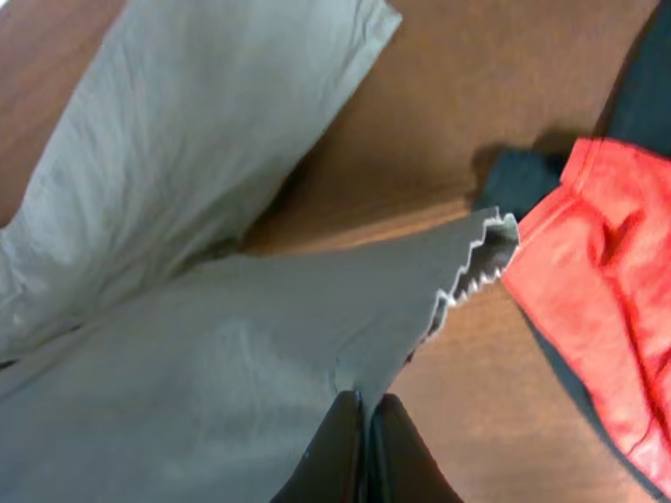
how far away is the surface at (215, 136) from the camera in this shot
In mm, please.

About 450 mm from the camera.

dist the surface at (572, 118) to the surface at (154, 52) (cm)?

Best guess: 39.2 cm.

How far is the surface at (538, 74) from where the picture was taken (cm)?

It's about 31.0 cm away.

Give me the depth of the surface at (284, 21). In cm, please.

About 39.8 cm from the camera.

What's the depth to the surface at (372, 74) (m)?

Close to 0.369 m.

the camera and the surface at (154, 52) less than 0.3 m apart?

no

